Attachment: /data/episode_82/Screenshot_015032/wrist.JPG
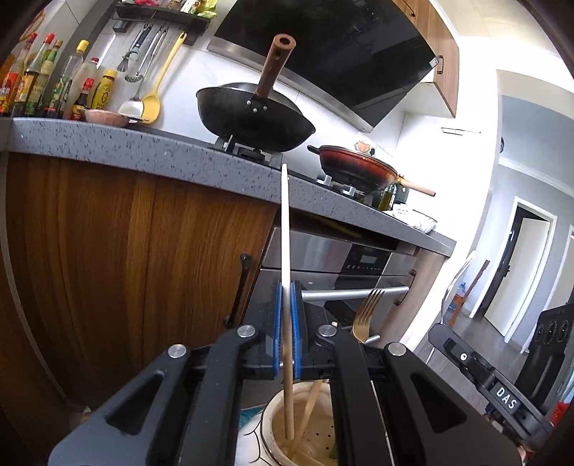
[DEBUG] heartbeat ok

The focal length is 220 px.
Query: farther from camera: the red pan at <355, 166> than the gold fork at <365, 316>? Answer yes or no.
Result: Yes
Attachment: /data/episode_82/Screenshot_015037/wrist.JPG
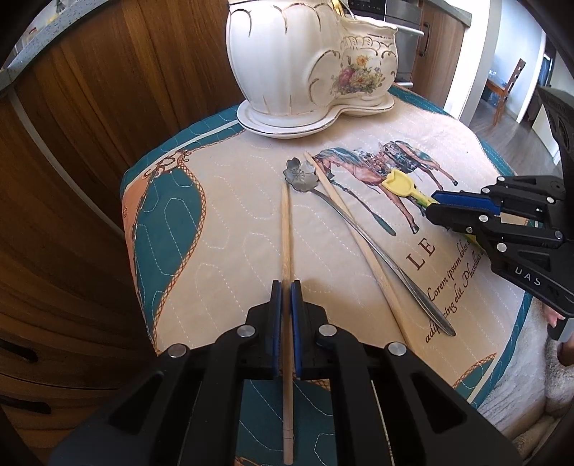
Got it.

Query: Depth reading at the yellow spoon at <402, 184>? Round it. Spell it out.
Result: Six inches
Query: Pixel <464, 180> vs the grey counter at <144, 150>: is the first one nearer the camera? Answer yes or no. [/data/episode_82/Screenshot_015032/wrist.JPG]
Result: No
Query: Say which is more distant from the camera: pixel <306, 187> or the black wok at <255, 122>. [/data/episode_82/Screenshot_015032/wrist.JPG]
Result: The black wok at <255, 122>
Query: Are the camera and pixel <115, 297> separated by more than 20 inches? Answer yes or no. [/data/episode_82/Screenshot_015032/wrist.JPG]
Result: No
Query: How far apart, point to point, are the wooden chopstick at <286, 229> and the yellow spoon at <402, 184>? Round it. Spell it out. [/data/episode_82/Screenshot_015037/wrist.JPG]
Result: Four inches
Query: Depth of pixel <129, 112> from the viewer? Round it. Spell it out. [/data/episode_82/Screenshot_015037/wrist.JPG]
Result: Twelve inches
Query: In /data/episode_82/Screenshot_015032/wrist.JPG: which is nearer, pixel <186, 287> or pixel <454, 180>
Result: Pixel <186, 287>
